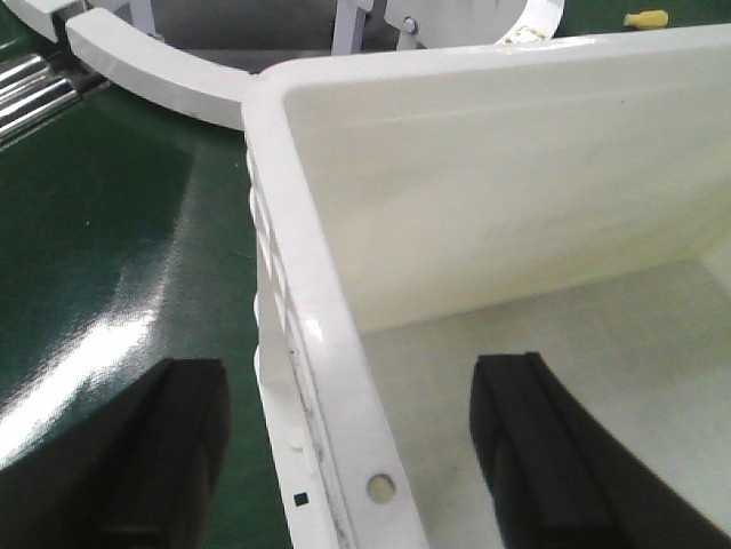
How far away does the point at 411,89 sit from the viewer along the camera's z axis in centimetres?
20.7

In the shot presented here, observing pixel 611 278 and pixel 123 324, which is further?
pixel 611 278

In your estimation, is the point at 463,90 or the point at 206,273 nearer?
the point at 463,90

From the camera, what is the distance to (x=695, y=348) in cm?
40.6

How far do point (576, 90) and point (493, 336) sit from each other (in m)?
0.202

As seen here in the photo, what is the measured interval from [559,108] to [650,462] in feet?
0.807

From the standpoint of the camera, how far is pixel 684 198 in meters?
0.345

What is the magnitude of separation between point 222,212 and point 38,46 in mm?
254

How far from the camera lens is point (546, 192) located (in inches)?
11.44

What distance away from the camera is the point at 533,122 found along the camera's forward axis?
240mm

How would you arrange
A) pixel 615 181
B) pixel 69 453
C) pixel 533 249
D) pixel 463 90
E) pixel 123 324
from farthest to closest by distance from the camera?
pixel 123 324
pixel 533 249
pixel 615 181
pixel 463 90
pixel 69 453

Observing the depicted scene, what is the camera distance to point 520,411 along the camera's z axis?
0.093 meters

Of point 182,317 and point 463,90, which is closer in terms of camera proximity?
point 463,90

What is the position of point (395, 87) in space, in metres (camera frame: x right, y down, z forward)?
(0.015, -0.059, 0.205)

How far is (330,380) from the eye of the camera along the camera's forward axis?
137 mm

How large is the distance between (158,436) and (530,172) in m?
0.225

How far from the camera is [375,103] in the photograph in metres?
0.207

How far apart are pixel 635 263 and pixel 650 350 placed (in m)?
0.063

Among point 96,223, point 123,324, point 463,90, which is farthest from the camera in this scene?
point 96,223

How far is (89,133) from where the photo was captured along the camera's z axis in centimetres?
46.8

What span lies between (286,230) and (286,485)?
21.7 centimetres

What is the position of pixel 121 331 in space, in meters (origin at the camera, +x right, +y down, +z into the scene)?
(-0.153, 0.052, 0.376)

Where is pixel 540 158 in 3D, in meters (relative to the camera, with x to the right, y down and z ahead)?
(0.087, -0.043, 0.263)
